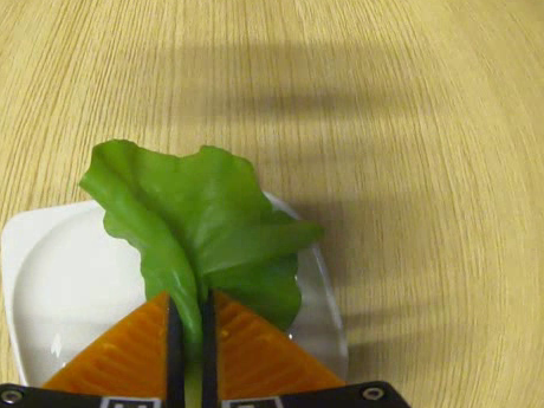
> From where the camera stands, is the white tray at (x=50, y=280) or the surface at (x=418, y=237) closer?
The white tray at (x=50, y=280)
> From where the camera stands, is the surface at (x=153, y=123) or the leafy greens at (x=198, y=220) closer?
The leafy greens at (x=198, y=220)
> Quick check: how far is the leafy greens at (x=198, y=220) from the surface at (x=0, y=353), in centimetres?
About 13.1 centimetres
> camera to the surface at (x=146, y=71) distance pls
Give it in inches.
About 7.8 inches
